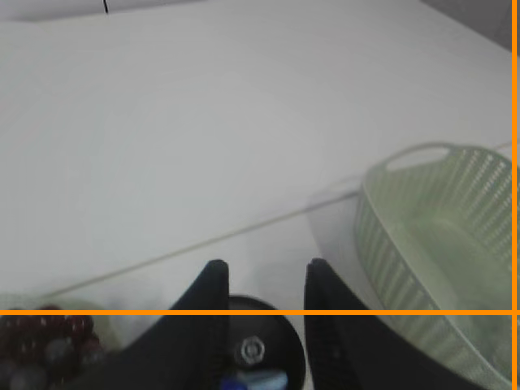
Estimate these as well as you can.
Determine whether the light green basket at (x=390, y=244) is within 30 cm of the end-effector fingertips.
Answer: yep
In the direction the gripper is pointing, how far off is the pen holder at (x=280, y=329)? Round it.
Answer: 9 cm
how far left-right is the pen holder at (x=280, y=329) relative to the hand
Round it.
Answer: right by 1 cm
